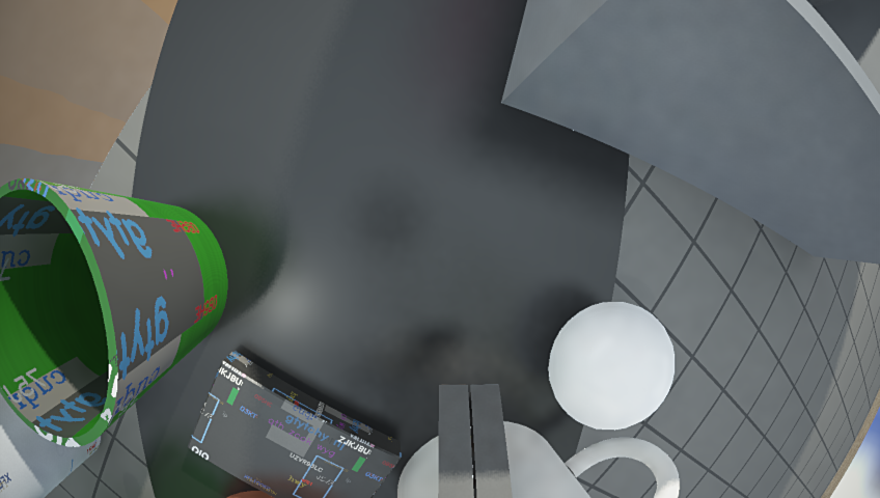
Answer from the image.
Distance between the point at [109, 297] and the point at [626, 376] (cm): 16.3
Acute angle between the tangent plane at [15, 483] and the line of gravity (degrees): 0
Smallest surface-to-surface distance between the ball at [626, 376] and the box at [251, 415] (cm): 7.4
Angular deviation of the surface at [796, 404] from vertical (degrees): 90
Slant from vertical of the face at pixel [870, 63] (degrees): 0
